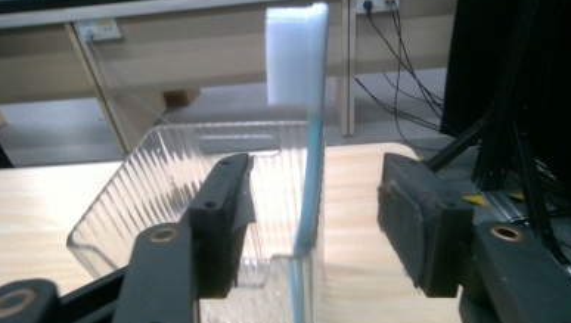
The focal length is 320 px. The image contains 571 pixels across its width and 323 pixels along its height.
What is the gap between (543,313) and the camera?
0.157ft

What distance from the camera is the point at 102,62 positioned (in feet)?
4.600

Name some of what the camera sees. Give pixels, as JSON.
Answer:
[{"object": "clear ribbed container", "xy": [167, 193]}, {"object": "toothbrush", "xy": [315, 140]}]

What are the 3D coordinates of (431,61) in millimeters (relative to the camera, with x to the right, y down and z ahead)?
(601, -414, 1304)

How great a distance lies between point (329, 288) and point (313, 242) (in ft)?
0.386

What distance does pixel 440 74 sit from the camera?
159.4 cm

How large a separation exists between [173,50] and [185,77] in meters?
0.118

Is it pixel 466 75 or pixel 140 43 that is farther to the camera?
pixel 140 43

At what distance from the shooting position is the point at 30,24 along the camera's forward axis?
1.288m

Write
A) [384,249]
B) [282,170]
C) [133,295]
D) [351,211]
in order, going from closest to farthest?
[133,295] → [282,170] → [384,249] → [351,211]

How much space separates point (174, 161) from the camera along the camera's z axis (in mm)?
209

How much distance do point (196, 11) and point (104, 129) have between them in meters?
1.117

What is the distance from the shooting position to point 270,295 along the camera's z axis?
5.42 inches

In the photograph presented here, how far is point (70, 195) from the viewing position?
1.144ft

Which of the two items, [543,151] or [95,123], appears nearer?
[543,151]

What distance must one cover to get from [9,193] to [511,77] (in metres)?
1.141

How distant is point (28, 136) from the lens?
1974 mm

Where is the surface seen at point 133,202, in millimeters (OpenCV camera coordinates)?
(-85, 23, 180)
